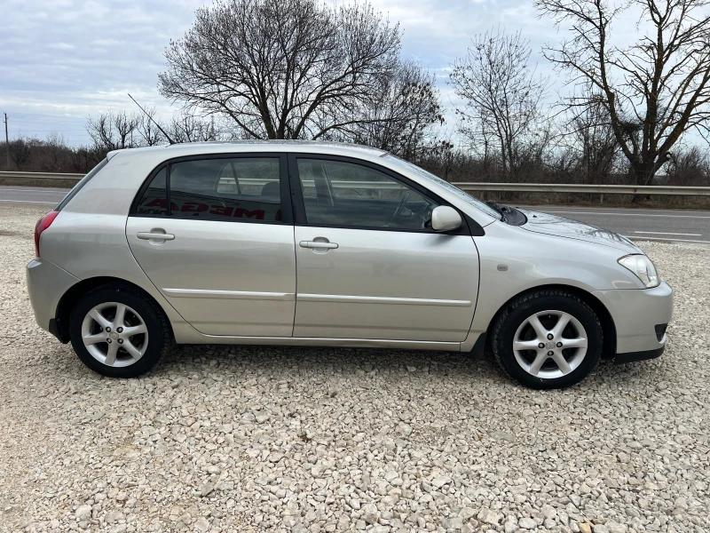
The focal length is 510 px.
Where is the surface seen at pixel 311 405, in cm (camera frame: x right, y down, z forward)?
(-27, 88, 320)

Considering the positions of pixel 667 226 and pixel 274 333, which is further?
pixel 667 226

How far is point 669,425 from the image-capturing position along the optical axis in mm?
2998

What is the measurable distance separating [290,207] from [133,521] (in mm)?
1975

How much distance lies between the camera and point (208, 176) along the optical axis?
346cm

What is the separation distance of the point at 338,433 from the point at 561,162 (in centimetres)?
1803

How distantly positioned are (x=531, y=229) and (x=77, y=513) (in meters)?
3.01

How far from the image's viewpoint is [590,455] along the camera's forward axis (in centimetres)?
271

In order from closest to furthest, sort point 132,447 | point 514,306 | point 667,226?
point 132,447
point 514,306
point 667,226

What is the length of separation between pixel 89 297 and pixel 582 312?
326cm

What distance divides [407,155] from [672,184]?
31.8ft

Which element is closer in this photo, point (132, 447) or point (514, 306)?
point (132, 447)

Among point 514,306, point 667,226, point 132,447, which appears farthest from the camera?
point 667,226

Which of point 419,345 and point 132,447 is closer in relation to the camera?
point 132,447

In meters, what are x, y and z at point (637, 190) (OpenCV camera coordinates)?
(9.06, -2.43, 16.20)

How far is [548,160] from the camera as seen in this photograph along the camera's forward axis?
1867 cm

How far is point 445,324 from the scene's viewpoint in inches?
132

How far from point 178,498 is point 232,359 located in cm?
156

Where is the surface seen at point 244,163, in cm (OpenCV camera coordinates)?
(-76, -71, 349)

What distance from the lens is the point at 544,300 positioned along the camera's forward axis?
323cm

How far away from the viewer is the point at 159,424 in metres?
2.99

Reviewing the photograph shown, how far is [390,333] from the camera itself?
3410 mm

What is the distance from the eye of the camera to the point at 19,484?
246 cm
